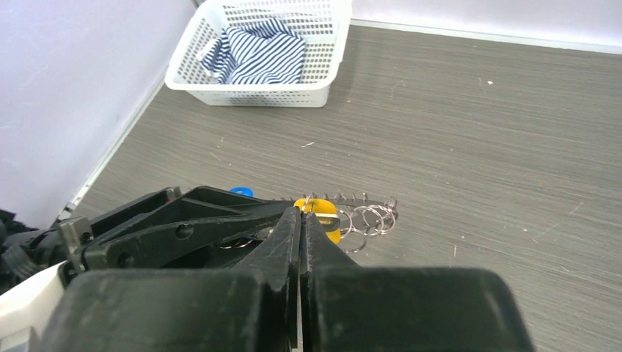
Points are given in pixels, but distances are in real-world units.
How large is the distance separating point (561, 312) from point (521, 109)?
327 mm

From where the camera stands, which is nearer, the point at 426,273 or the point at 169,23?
the point at 426,273

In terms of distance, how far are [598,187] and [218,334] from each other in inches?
24.35

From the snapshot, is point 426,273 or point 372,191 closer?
point 426,273

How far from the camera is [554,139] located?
0.510m

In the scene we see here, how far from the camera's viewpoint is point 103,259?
13.8cm

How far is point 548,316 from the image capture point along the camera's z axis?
0.411m

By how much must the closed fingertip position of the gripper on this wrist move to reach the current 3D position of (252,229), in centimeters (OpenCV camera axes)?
(-3.0, 1.2, 4.4)

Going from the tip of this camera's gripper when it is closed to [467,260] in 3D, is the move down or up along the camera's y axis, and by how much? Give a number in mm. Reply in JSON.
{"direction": "down", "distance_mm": 100}

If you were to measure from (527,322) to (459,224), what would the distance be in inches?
5.91

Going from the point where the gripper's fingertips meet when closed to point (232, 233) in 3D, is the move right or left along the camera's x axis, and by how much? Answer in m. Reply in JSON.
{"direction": "left", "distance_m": 0.041}

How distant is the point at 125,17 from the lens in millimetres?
726

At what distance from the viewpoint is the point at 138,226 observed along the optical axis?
0.551 feet

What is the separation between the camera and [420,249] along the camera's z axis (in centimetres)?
48.3

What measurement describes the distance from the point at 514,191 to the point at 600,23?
0.353 metres

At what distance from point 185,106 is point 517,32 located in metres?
0.708

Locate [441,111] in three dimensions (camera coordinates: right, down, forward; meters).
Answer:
(0.246, -0.125, 0.578)

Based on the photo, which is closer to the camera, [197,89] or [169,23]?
[197,89]

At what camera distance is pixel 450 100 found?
1.916 feet

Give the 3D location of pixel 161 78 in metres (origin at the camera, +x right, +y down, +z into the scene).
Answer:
(-0.365, -0.254, 0.792)

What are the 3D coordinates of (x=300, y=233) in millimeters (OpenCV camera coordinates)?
(-2, 19, 113)

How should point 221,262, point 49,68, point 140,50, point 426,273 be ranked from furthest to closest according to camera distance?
point 140,50 → point 49,68 → point 221,262 → point 426,273

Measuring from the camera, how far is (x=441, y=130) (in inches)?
22.13

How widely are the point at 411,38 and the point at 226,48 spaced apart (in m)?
0.402

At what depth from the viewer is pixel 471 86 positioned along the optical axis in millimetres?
588

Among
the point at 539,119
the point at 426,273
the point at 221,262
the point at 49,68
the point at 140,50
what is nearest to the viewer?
the point at 426,273

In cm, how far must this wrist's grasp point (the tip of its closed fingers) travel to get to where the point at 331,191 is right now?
41.0
